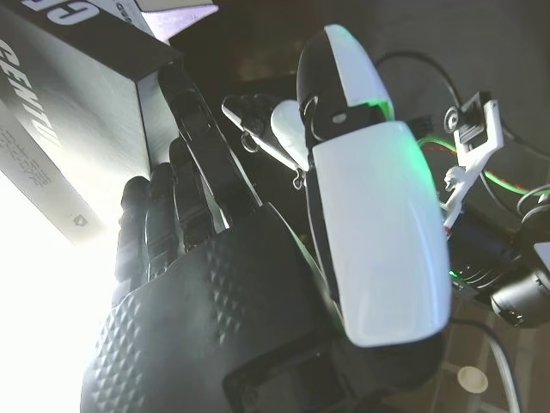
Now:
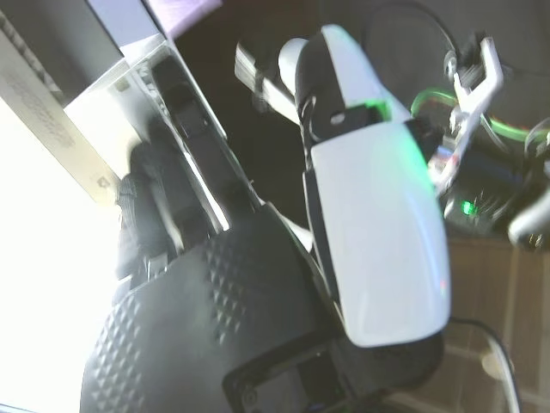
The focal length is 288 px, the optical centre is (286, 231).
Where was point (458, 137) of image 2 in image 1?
[451, 200]
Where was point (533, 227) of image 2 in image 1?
[515, 301]
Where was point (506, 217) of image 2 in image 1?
[491, 289]
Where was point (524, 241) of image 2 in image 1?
[504, 313]
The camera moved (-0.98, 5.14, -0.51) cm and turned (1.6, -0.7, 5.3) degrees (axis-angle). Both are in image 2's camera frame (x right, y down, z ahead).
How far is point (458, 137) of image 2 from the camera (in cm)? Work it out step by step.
Match in image 1: (451, 200)
Lens distortion: too large to triangulate
Estimated depth ≈ 24.6 cm
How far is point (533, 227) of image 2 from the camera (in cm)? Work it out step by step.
Match in image 1: (515, 301)
Lens distortion: too large to triangulate
Estimated depth ≈ 23.2 cm
